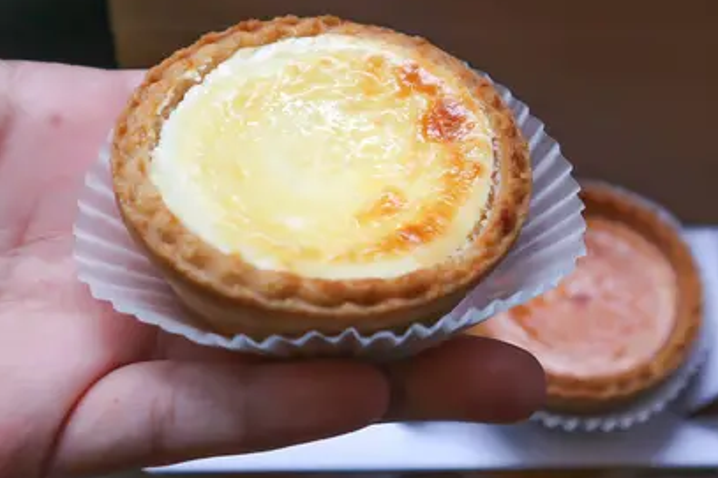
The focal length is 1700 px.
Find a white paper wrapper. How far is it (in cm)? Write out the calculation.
Location: (480, 304)
Endpoints: (85, 283), (583, 244)
Apparent size = √((583 - 85)² + (283 - 244)²) = 500 px
Real size ≈ 8.8 cm
Depth = focal length × real size / apparent size = 1700 × 8.8 / 500 = 29.9 cm
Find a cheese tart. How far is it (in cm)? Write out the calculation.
Location: (320, 177)
Endpoints: (112, 166), (528, 187)
Apparent size = √((528 - 112)² + (187 - 166)²) = 417 px
Real size ≈ 7.0 cm
Depth = focal length × real size / apparent size = 1700 × 7.0 / 417 = 28.5 cm
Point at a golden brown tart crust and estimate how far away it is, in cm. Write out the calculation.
Location: (288, 291)
Endpoints: (115, 182), (517, 235)
Apparent size = √((517 - 115)² + (235 - 182)²) = 405 px
Real size ≈ 6.6 cm
Depth = focal length × real size / apparent size = 1700 × 6.6 / 405 = 27.7 cm
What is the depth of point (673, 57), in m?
0.379
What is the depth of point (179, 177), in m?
0.286
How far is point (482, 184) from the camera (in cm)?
28.9
